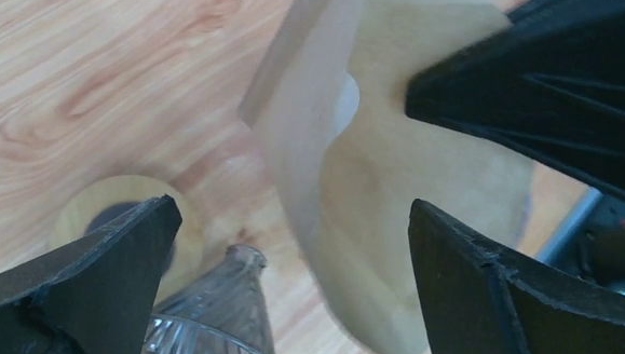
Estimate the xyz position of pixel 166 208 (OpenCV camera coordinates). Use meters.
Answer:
(-0.047, 0.010, 0.148)

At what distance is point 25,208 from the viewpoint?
31.6 centimetres

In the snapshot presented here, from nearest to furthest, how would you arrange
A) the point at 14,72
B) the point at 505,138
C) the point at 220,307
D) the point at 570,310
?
1. the point at 570,310
2. the point at 505,138
3. the point at 220,307
4. the point at 14,72

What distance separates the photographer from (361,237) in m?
0.142

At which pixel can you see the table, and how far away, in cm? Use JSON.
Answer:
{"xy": [95, 31], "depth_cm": 34.9}

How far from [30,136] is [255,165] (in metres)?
0.167

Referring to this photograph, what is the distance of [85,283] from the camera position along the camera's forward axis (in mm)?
90

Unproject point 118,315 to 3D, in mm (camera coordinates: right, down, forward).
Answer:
(-45, 32, 107)

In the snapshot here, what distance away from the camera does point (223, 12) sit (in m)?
0.389

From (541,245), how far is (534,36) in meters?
0.414

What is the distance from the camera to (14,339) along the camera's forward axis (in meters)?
0.066

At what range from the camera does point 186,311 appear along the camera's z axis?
272mm

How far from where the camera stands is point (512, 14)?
12.2 centimetres

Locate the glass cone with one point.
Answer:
(219, 332)

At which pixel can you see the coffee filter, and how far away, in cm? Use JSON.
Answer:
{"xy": [376, 203], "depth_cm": 14.6}

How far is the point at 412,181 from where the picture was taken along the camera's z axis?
0.150 meters

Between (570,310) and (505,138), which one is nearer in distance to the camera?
(570,310)

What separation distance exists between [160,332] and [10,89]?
0.205 m

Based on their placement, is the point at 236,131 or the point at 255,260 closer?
the point at 255,260
